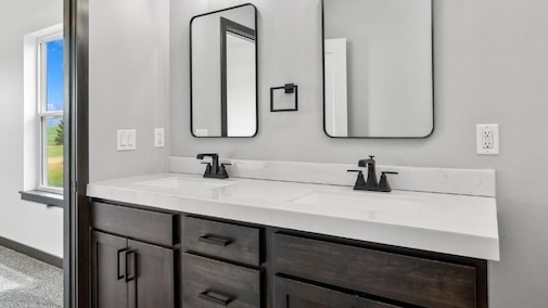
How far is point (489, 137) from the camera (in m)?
1.45
